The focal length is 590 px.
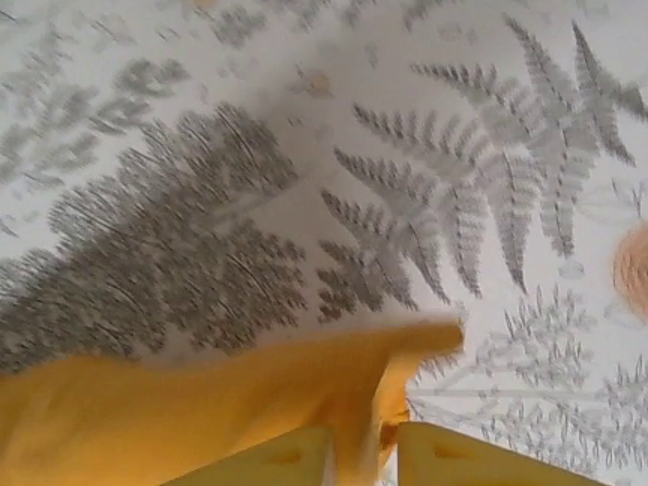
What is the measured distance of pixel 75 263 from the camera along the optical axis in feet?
0.843

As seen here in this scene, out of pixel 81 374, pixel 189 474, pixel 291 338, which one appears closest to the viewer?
pixel 189 474

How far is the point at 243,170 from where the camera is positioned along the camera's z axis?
0.248 metres

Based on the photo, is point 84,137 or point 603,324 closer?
point 603,324

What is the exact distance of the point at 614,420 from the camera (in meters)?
0.222

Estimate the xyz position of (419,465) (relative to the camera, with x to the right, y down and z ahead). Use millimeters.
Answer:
(12, 29, 76)

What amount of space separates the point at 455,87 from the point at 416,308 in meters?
0.092

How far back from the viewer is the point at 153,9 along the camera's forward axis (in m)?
0.257

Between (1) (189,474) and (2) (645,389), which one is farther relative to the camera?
(2) (645,389)

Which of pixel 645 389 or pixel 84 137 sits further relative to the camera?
pixel 84 137

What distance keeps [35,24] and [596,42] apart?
0.243 meters

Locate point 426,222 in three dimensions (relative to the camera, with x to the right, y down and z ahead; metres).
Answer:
(0.042, -0.008, 0.236)

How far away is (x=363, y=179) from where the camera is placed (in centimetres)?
24.1

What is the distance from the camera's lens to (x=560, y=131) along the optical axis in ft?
0.754

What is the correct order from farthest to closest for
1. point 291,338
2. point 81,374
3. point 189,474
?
point 291,338, point 81,374, point 189,474

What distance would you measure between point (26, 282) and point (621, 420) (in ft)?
0.828

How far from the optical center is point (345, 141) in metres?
0.242

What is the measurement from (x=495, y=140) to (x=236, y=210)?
0.111 meters

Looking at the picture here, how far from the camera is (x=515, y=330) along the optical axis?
22.9 centimetres

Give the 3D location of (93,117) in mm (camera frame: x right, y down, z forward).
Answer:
(-100, -55, 259)

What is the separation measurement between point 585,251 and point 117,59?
21.4cm

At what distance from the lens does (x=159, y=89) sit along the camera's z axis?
10.05 inches
